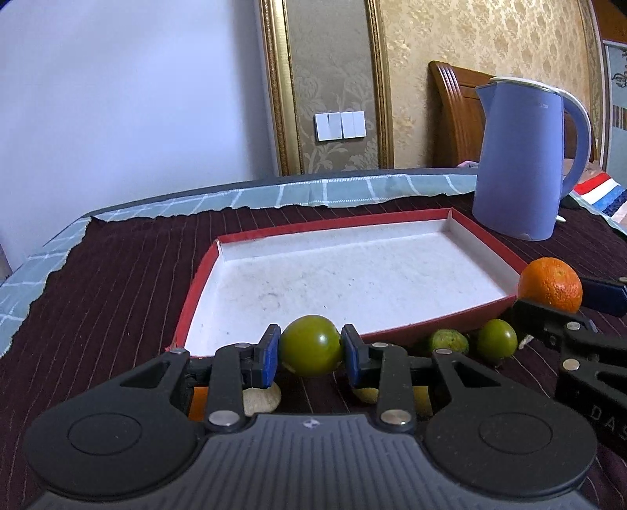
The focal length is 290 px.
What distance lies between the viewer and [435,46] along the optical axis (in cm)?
86.7

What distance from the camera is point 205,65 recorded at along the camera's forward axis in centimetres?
75.1

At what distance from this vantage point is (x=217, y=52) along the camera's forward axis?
0.739 metres

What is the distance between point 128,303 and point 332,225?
0.883 feet

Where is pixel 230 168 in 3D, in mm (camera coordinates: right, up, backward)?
(-272, 314, -939)

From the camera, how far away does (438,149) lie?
1.052 metres

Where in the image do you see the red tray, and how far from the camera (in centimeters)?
[196, 290], 26.2 centimeters

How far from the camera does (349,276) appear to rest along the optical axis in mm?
310

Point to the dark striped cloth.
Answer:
(118, 283)

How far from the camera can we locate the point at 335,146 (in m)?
0.913

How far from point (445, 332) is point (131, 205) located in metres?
0.793

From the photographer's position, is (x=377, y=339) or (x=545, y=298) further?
(x=377, y=339)

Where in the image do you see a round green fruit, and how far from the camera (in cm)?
(312, 344), 12.9 cm

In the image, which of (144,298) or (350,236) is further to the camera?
(350,236)

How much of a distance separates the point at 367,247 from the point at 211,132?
761 millimetres

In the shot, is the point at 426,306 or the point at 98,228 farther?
the point at 98,228

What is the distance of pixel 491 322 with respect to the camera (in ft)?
0.638

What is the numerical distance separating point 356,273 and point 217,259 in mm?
161

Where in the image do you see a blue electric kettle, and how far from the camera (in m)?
[525,161], 0.305 m

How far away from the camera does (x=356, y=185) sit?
1.892ft

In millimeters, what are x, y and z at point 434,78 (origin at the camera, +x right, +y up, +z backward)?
(488, 718, -924)
